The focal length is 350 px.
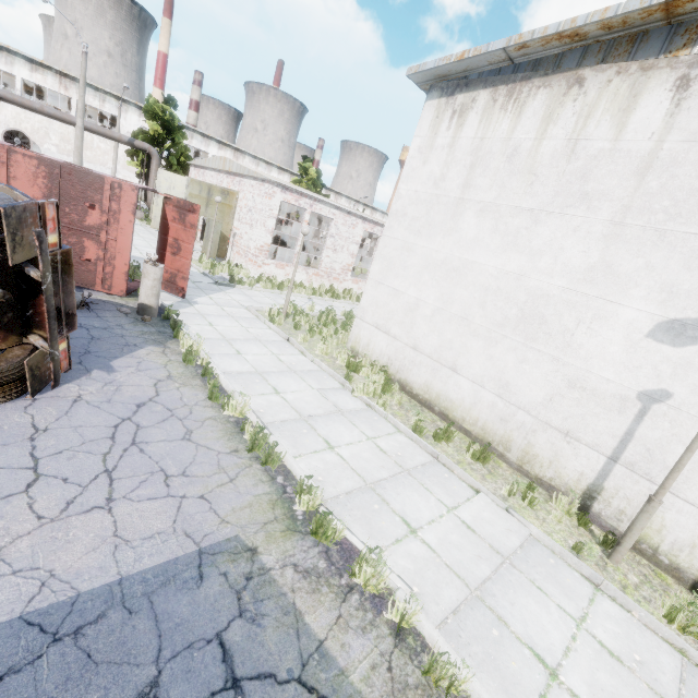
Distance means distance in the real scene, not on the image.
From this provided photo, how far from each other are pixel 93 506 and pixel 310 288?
16.0 meters

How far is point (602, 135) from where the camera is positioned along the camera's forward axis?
664 centimetres

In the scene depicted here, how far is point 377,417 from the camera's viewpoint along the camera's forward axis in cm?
806

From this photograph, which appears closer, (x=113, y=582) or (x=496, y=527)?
(x=113, y=582)

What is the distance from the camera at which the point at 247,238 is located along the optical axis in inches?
762

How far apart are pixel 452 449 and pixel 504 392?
70.0 inches

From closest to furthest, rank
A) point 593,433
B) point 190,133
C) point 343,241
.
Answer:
point 593,433 → point 343,241 → point 190,133

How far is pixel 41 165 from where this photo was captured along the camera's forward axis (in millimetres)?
8789

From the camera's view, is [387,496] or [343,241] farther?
[343,241]

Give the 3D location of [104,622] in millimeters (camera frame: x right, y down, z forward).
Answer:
(-2081, 2322, 2967)

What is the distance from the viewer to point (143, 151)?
25453 millimetres

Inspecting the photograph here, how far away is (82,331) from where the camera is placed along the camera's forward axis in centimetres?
761

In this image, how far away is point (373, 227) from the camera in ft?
75.5

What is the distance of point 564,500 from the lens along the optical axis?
259 inches

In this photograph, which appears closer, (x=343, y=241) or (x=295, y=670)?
(x=295, y=670)

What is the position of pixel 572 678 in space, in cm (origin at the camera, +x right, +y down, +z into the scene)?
(239, 353, 374)

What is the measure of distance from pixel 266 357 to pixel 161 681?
7081 mm

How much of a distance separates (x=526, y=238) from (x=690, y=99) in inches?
121

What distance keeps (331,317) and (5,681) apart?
13333mm

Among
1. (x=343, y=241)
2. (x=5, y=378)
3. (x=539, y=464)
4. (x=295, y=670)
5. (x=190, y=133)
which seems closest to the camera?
(x=295, y=670)

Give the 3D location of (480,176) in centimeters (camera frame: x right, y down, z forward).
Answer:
(315, -415, 838)

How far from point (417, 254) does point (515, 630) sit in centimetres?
814

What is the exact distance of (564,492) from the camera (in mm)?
7012
